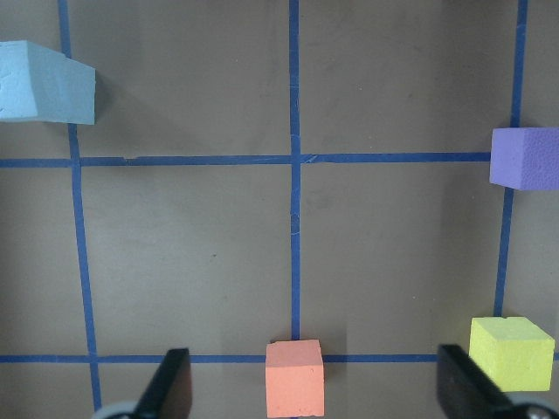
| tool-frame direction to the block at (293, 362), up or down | down |
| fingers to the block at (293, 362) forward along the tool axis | 26 centimetres |
